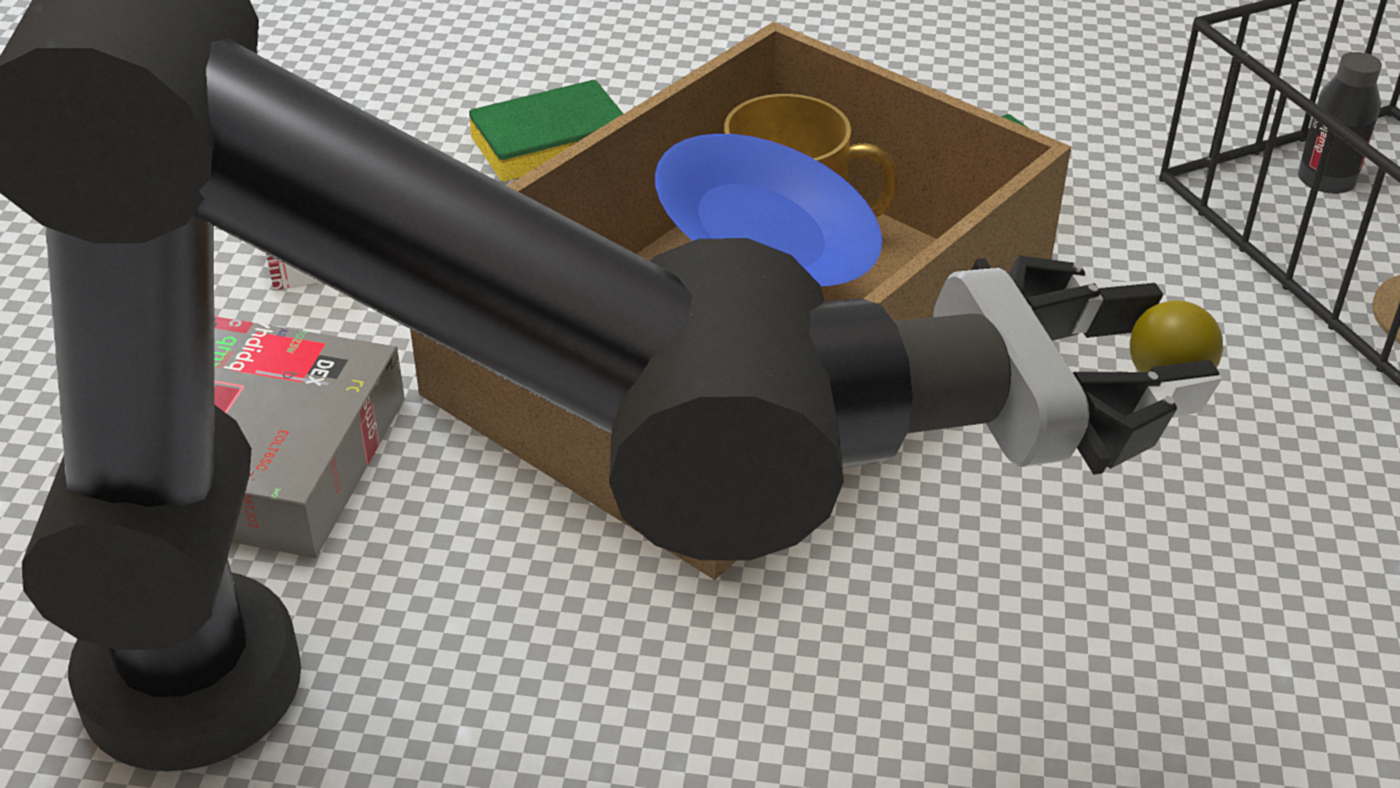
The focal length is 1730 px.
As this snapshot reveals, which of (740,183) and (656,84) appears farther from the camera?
(656,84)

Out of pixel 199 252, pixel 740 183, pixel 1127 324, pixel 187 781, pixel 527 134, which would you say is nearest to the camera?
pixel 199 252

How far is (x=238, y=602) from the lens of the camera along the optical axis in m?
0.958

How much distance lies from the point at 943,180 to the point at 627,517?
0.633 meters

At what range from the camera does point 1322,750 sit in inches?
37.66

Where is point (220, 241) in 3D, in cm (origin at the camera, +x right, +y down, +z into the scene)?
(-35.9, -11.4, 129.9)

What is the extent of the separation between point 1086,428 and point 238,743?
1.608 feet

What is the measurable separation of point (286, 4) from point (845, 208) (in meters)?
0.648

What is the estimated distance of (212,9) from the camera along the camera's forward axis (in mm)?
716

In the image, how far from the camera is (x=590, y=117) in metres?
1.381

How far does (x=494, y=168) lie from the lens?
4.476 feet

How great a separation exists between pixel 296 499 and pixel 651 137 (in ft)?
1.246

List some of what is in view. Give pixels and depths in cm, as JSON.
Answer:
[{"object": "plate", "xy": [769, 203], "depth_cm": 117.8}, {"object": "bottle", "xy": [1351, 109], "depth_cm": 130.5}]

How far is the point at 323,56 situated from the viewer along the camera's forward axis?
1499 mm

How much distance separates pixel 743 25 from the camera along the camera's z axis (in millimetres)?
1542

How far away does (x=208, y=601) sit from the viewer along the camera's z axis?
862mm

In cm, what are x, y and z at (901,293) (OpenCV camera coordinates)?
(12.5, -6.2, 107.6)

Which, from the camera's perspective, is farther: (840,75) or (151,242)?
(840,75)
